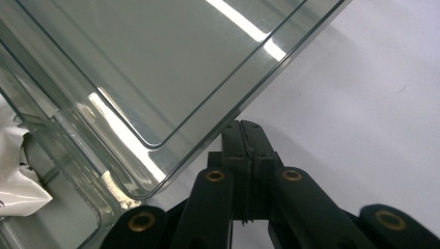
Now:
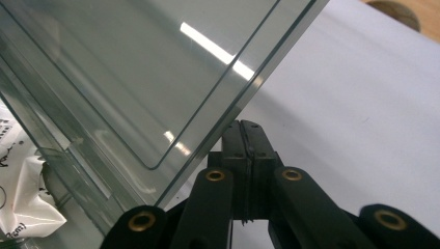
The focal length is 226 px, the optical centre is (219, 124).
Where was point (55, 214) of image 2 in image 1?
[39, 191]
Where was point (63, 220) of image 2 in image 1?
[49, 198]
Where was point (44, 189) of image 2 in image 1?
[25, 164]
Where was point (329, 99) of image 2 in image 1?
[358, 63]
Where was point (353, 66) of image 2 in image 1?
[389, 23]
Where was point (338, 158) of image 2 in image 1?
[366, 132]
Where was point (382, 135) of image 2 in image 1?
[420, 106]
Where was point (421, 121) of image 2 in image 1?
out of view
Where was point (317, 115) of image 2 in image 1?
[342, 82]
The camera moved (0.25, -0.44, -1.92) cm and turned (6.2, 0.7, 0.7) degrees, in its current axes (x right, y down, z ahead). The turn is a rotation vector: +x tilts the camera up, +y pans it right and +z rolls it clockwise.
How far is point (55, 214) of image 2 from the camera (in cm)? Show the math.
Same point in image 1: (39, 191)
Lens distortion: small
With the camera's turn undone = (39, 191) rotated by (-6.2, -0.7, -0.7) degrees = (28, 222)
Shift in x = 28 − 55 = -27 px
Pixels from centre = 28 − 219 = -191 px
Depth = (focal length × move right − pixels from centre × move ahead) / shift = (226 × 0.25 − (-191) × (-1.92)) / (-27) = (56.5 − 366.72) / (-27) = -310.22 / (-27) = 11.5 cm
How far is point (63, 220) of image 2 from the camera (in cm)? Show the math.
Same point in image 1: (49, 198)
Lens distortion: small
With the camera's turn undone = (49, 198) rotated by (-6.2, -0.7, -0.7) degrees = (38, 229)
Shift in x = 38 − 63 = -25 px
Pixels from centre = 38 − 219 = -181 px
Depth = (focal length × move right − pixels from centre × move ahead) / shift = (226 × 0.25 − (-181) × (-1.92)) / (-25) = (56.5 − 347.52) / (-25) = -291.02 / (-25) = 11.6 cm
